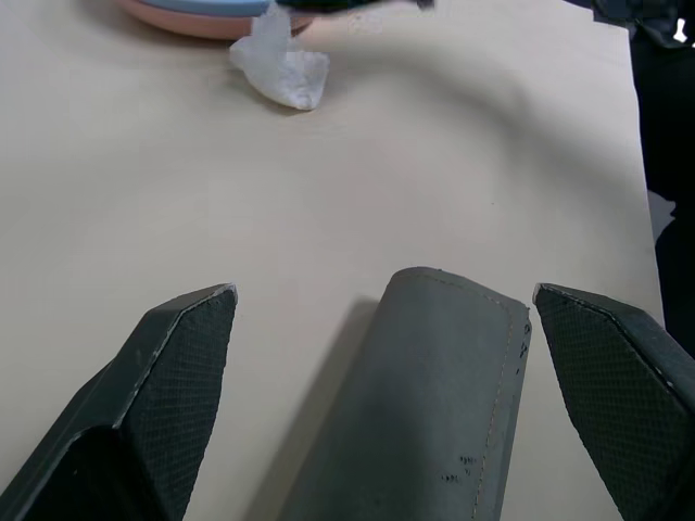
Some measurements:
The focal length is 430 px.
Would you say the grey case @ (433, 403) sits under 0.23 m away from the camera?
Yep
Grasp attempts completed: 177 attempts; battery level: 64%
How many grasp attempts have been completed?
177 attempts.
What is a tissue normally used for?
Wiping or cleaning.
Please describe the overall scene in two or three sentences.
Two black gripper fingers with textured inner faces are positioned over a pale tabletop, on either side of a grey case with visible stitching. Farther back on the table are a crumpled white item and part of a rounded pink and blue object. Dark shapes are visible beyond the table's edge on the right.
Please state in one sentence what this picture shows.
The picture shows a grey stitched case lying on a light-coloured table between the two black fingers of a gripper.
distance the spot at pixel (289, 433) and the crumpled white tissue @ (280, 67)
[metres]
0.224
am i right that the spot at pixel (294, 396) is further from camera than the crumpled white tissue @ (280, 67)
Nope
